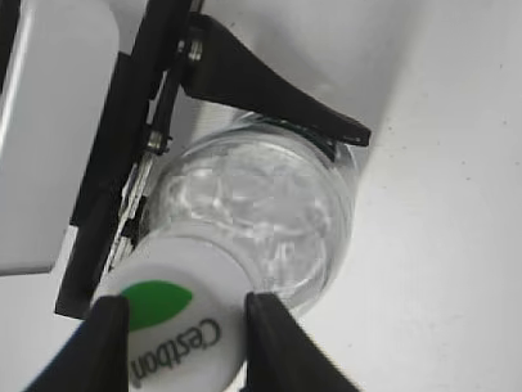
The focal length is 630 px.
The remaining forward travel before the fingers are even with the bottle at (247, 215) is 4.0 centimetres.
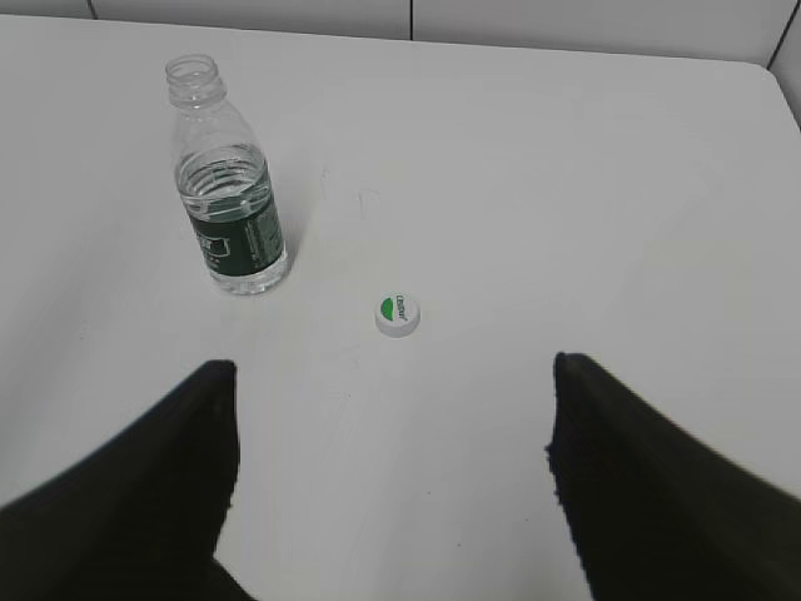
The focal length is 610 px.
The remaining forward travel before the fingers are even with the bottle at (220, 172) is 27.0 centimetres.
